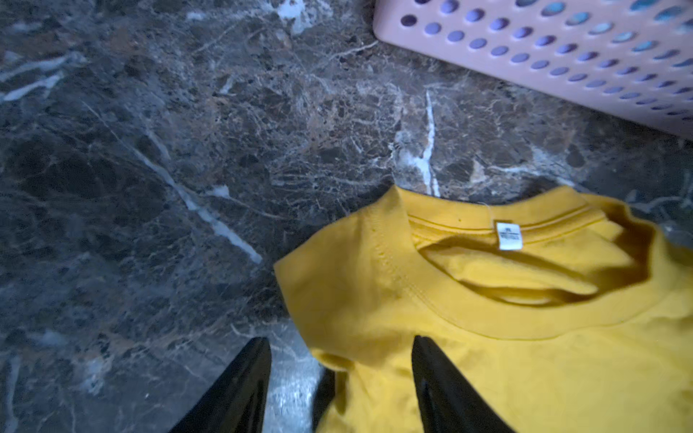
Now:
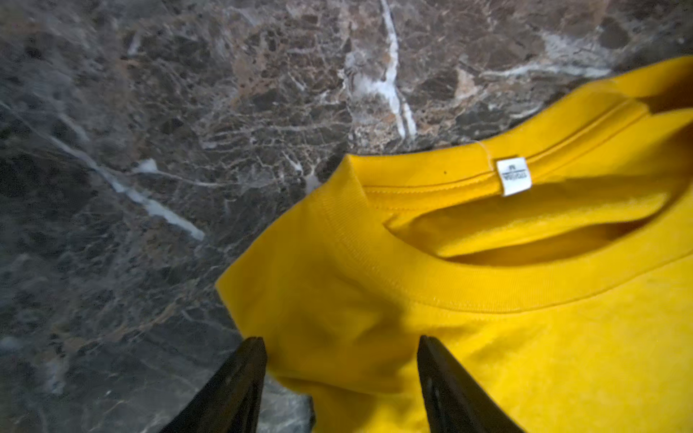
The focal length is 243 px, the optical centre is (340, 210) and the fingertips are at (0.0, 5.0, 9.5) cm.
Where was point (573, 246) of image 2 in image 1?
[540, 300]
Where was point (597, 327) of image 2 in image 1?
[544, 363]
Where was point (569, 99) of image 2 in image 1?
[554, 192]
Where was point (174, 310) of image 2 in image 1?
[223, 323]
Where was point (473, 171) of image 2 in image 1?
[479, 225]
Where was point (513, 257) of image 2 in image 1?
[501, 295]
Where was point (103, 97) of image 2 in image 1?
[190, 124]
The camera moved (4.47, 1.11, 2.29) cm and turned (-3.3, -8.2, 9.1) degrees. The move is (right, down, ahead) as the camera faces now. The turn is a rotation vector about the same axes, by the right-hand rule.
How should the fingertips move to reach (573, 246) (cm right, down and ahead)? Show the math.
Match in image 1: (540, 300)
Lens distortion: small
Corrected for the turn = (540, 300) rotated by (3.3, 8.2, -9.1) degrees = (615, 257)
Parallax in x = 615 - 573 = 42 px
Pixels from centre = 615 - 340 = 275 px
Depth = (focal length * move right - pixels from centre * move ahead) / parallax = (243 * 4.47 - 275 * 2.29) / 42 = (1086.21 - 629.75) / 42 = 456.46 / 42 = 10.9 cm
Right of the camera = (x - centre x) * depth / focal length = (573 - 340) * 10.9 / 243 = 10.5 cm
Down from the camera = (y - centre y) * depth / focal length = (246 - 210) * 10.9 / 243 = 1.6 cm
Offset = (right, down, depth) - fingertips = (10.5, 1.6, 10.9) - (0.0, 5.0, 9.5) = (10.5, -3.4, 1.4) cm
Is that point where the fingertips would close? no
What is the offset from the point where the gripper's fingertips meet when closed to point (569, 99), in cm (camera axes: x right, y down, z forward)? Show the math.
Match in image 1: (554, 192)
Lens distortion: small, but non-square pixels can throw off triangulation
Depth: about 11.9 cm
Right of the camera: about 11.2 cm
Down from the camera: about -5.1 cm
Offset = (right, down, depth) - fingertips = (11.2, -5.1, 11.9) - (0.0, 5.0, 9.5) = (11.2, -10.1, 2.4) cm
Is that point where the fingertips would close? no
